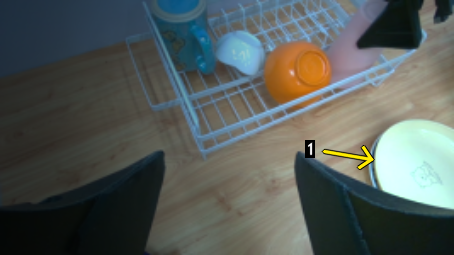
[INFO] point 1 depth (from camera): 0.391 metres
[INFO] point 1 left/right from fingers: Right by 0.240 metres
